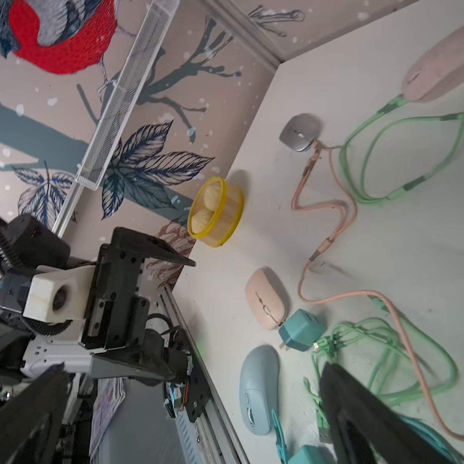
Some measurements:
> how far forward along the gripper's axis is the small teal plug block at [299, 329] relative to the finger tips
approx. 7.4 in
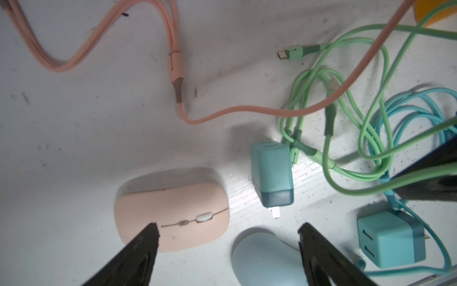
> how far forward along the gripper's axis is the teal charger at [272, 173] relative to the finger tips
approx. 1.5 in
